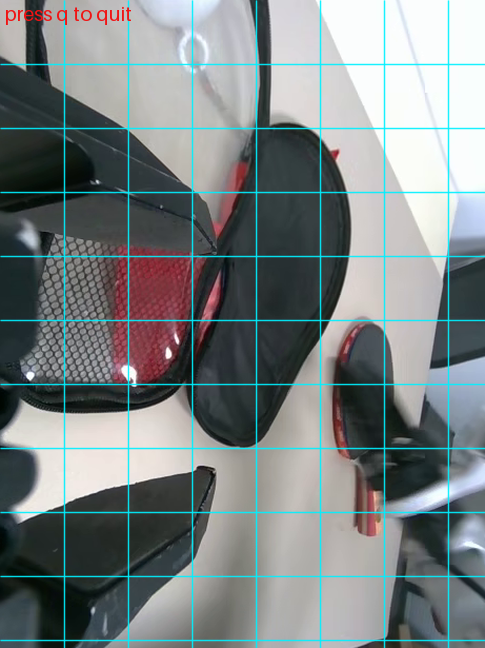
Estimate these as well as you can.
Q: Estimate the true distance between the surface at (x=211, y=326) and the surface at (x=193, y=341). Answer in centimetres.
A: 1.8 centimetres
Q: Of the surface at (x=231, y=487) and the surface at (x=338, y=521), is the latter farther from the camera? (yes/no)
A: Yes
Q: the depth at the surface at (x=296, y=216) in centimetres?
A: 37.3 centimetres
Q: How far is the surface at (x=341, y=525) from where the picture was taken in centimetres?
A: 49.5 centimetres
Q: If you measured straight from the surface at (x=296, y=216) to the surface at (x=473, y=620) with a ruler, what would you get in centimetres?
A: 32.1 centimetres
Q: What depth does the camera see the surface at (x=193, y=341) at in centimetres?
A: 26.8 centimetres
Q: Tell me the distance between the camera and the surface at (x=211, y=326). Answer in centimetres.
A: 28.0 centimetres
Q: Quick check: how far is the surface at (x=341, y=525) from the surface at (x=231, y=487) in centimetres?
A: 23.5 centimetres
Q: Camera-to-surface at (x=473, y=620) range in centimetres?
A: 25.9 centimetres
